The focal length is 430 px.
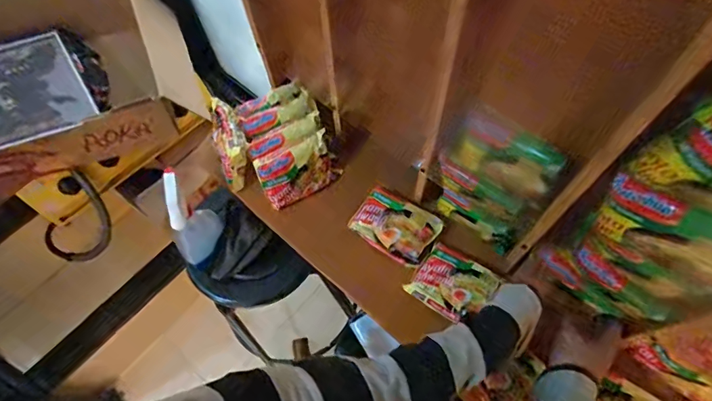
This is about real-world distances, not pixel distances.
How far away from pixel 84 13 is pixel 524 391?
115.6 centimetres

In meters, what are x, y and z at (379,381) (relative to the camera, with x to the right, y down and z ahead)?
(0.021, 0.166, 0.396)

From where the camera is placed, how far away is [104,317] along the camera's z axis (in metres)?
1.249

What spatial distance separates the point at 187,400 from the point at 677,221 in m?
0.418

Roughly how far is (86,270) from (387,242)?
1.129 metres

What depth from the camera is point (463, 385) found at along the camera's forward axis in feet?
1.431

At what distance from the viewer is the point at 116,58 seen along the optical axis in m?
1.047

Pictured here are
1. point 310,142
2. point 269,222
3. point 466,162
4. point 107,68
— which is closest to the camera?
point 466,162

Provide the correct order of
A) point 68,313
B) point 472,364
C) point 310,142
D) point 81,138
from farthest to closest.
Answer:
point 68,313 > point 81,138 > point 310,142 > point 472,364

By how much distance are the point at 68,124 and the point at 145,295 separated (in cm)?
60.0

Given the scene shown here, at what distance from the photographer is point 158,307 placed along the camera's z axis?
1.474 m

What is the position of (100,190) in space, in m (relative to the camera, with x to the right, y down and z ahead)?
(-0.673, -0.028, 1.134)

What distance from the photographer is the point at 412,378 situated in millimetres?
435

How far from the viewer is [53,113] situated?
35.14 inches

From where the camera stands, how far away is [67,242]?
1186 mm

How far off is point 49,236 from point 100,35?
0.557m

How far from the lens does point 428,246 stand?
0.675 metres

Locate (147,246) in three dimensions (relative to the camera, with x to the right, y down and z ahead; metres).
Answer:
(-0.700, 0.155, 1.443)

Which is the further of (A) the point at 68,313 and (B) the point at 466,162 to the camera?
(A) the point at 68,313

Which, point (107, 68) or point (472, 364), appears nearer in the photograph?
point (472, 364)

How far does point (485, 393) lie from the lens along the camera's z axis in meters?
0.557

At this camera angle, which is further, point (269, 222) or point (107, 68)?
point (107, 68)

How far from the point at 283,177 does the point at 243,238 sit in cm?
17.3
